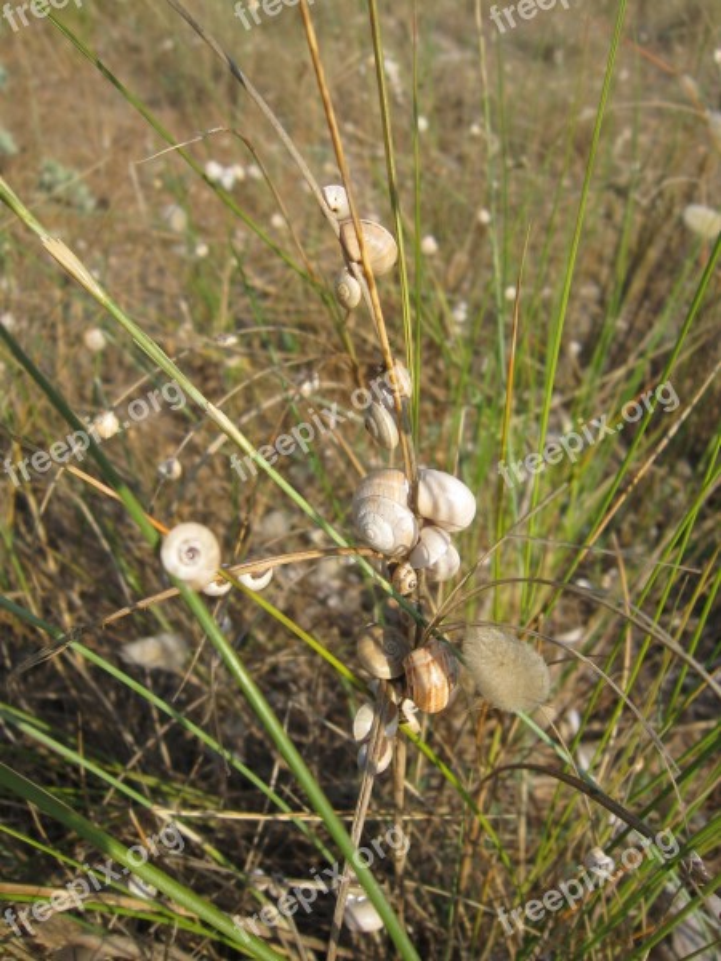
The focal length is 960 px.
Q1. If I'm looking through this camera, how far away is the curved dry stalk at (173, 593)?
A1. 0.198 m

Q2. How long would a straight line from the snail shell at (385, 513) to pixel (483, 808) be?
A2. 0.134 m

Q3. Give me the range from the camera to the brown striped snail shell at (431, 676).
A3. 0.194 m

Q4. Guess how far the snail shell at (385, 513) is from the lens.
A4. 0.194 m

